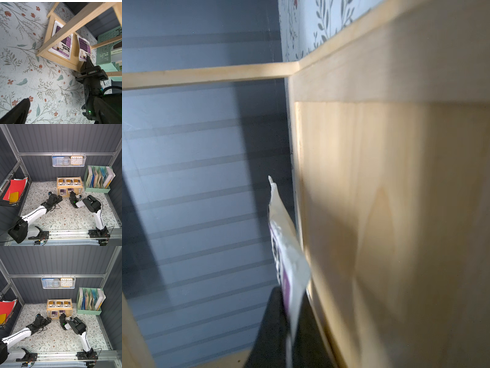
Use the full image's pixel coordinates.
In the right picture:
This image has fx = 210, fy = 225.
Give me the depth of the point at column 157, row 275.

Approx. 39.8 centimetres

distance camera the point at column 287, row 294

Approx. 7.8 centimetres

Can you tell how far the point at column 241, row 194 is from the camera?

Approx. 39.3 centimetres

How far away from the viewer does the point at column 133, row 40 sit?

Approx. 26.9 centimetres

Depth reading at the point at column 296, row 307?

Approx. 7.5 centimetres

